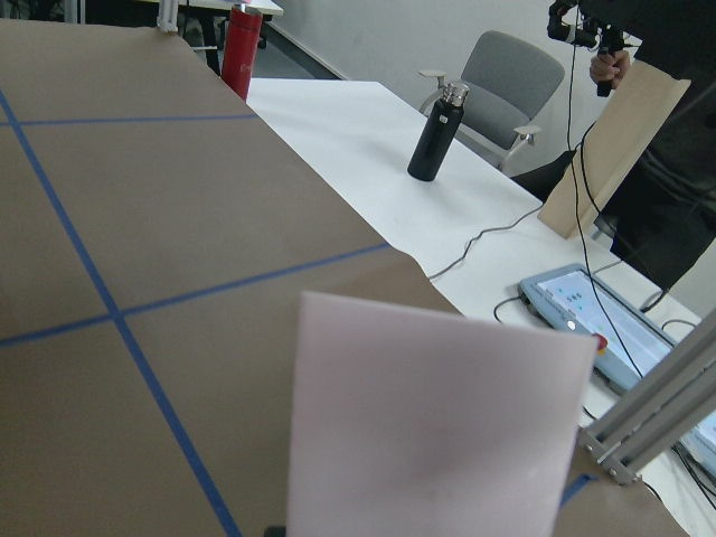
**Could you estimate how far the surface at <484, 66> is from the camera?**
About 2.411 m.

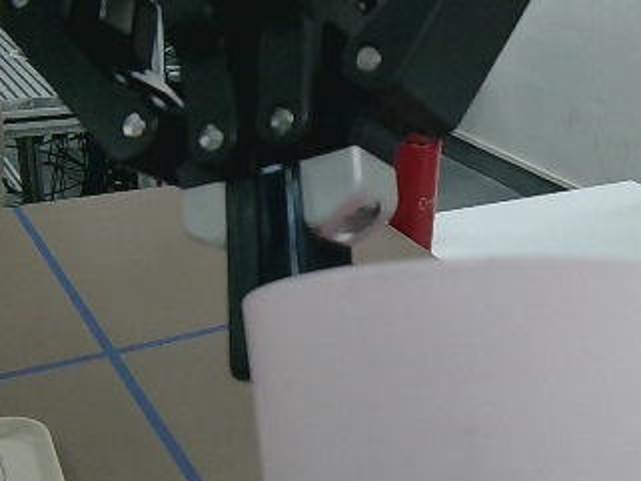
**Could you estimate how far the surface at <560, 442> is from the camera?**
About 0.131 m.

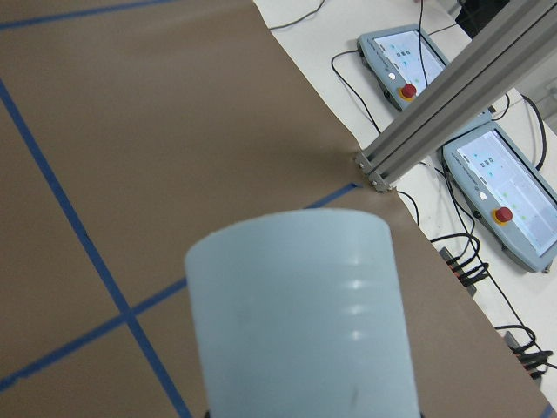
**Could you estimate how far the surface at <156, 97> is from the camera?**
About 0.531 m.

